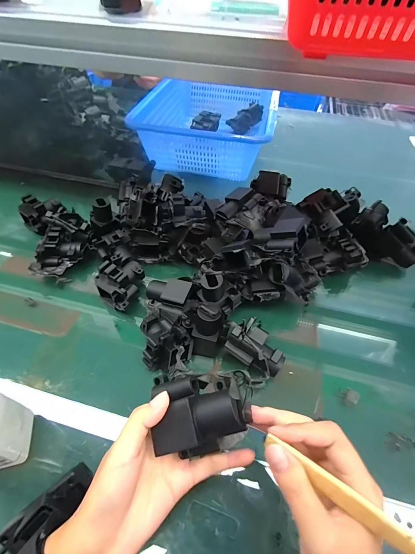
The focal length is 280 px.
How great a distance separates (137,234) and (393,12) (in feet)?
1.254

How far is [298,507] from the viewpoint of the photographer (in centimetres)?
16.6

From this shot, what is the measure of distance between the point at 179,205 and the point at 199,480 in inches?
13.83

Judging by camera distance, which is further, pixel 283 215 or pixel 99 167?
pixel 99 167

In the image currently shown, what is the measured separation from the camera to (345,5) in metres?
0.174

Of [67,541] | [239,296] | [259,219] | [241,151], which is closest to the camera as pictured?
[67,541]

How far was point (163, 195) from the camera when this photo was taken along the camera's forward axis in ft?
1.557

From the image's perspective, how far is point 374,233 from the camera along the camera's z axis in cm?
46.4

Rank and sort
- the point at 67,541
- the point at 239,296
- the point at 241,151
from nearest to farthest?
the point at 67,541
the point at 239,296
the point at 241,151

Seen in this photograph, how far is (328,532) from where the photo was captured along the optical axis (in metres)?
0.161

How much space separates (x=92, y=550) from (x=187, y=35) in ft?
1.471

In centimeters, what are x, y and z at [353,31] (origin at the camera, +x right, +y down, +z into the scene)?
(9.6, -16.1, 18.4)

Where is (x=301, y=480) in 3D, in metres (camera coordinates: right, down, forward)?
(0.058, 0.126, 0.173)

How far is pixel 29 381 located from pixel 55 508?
0.945 meters

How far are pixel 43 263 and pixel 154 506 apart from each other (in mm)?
372

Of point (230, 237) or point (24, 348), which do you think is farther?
point (24, 348)

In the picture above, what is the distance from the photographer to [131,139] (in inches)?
26.44

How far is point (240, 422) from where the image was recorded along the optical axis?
0.693ft

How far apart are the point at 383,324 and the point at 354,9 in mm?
789

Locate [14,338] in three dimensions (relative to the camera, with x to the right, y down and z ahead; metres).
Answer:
(-0.776, 0.248, 1.126)

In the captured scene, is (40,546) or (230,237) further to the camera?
(230,237)

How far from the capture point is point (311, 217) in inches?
17.10

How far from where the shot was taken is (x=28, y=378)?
100.0 cm
